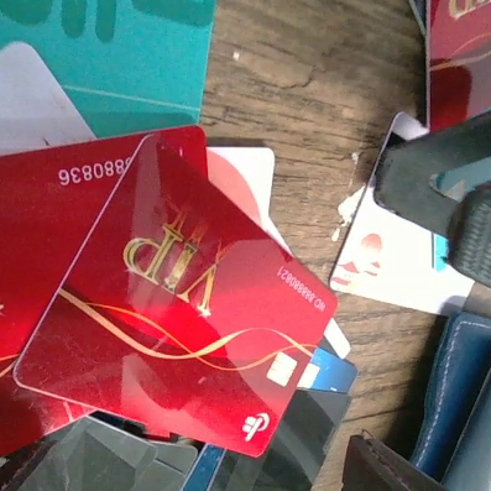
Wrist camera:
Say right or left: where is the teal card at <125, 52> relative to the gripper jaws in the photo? left
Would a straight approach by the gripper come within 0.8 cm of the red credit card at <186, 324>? no
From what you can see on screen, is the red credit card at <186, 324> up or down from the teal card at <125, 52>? down
